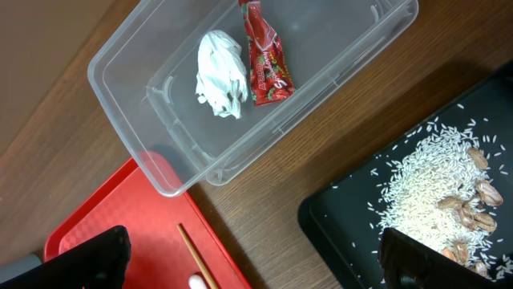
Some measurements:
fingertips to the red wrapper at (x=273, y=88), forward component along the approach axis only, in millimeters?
Roughly 229 millimeters ahead of the tips.

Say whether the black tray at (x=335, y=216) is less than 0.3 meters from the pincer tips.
yes

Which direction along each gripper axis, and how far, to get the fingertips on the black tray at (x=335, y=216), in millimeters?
Shift 95 millimeters to the right, 134 millimeters down and 172 millimeters forward.

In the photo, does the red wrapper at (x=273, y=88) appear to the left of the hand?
no

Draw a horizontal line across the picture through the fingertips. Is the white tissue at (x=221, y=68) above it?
Yes.

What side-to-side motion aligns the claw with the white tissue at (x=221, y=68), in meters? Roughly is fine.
It comes to 0.04 meters to the left.

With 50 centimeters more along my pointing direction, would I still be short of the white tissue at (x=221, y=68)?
no

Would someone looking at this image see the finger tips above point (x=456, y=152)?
No.

